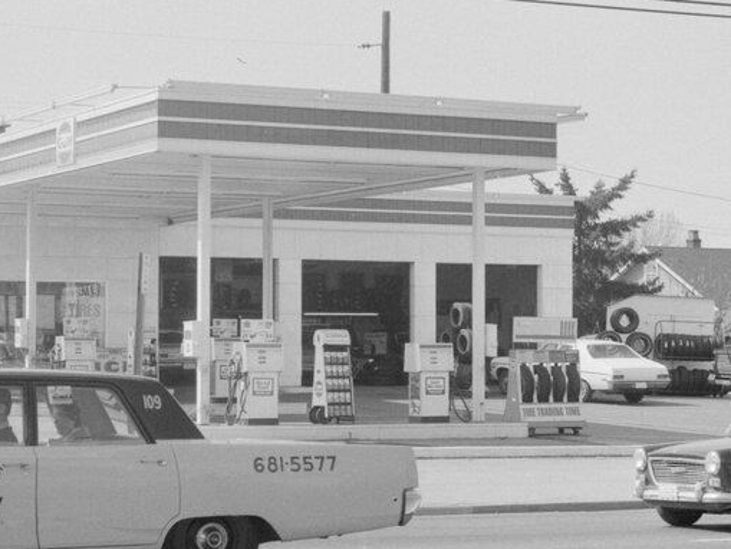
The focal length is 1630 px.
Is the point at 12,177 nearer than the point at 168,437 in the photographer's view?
No

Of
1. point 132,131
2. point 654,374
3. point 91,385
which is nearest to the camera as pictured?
point 91,385

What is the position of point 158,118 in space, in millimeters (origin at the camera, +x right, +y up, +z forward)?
(-3342, 2519, 26162)

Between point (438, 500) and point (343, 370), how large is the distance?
30.8ft

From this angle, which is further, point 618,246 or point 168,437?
point 618,246

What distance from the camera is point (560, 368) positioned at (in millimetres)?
29646

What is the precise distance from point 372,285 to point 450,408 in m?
16.6

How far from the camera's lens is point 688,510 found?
16.8 meters

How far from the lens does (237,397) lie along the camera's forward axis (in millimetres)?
27226

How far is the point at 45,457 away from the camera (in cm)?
1092

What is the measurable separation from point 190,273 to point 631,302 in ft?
45.7

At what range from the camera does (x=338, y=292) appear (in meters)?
45.4

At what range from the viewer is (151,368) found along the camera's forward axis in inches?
1491

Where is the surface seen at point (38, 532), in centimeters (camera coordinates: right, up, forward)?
(-218, -172, 1078)

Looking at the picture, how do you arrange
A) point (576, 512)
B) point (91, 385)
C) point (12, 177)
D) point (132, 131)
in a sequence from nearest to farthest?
point (91, 385) → point (576, 512) → point (132, 131) → point (12, 177)

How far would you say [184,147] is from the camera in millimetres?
26354

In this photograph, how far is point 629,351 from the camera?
143 ft

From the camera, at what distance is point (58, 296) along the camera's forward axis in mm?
40270

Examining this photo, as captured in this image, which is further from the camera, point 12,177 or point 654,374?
point 654,374

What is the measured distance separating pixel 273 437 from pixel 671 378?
2401 cm

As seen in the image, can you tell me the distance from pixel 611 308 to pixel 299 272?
10012 mm

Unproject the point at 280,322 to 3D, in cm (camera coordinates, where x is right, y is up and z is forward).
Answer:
(-229, -130, 4398)

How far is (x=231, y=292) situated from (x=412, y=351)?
55.4ft
